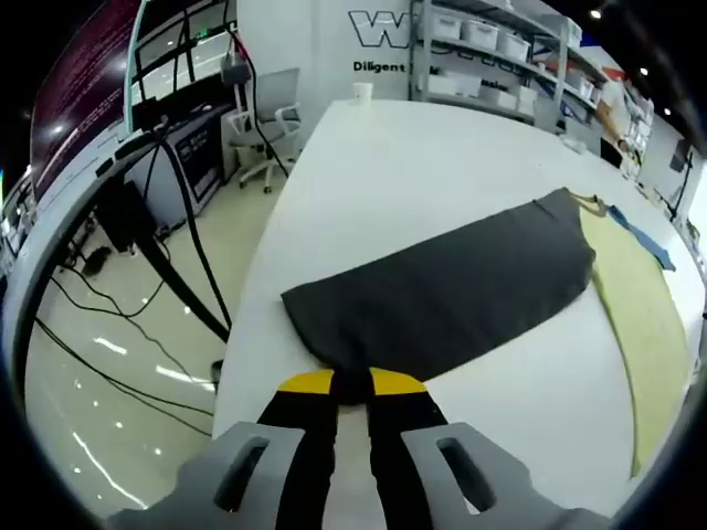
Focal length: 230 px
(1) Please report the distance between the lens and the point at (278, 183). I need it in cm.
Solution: 181.1 cm.
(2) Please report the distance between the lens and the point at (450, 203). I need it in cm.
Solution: 24.7 cm.
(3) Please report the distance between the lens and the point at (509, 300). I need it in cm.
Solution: 15.8 cm.
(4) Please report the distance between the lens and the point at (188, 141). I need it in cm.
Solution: 121.5 cm.
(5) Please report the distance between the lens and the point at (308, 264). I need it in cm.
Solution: 19.0 cm.
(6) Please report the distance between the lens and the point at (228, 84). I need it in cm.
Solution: 140.3 cm.
